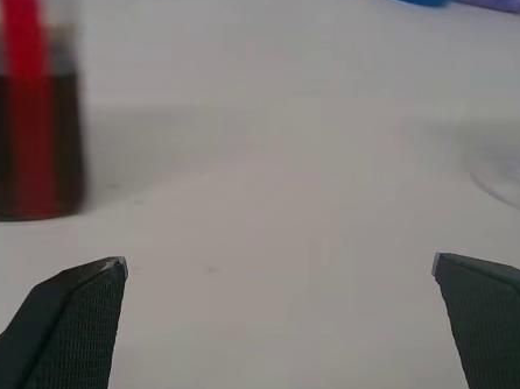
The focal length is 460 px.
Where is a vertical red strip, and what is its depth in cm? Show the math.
Location: (25, 44)
Edges: (9, 84), (48, 80)
Apparent size = √((48 - 9)² + (84 - 80)²) = 39 px
Actual size ≈ 1.3 cm
Distance = focal length · actual size / apparent size = 460 · 1.3 / 39 = 15.3 cm
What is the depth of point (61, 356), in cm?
6.8
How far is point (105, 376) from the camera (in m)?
0.087
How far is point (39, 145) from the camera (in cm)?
17.2
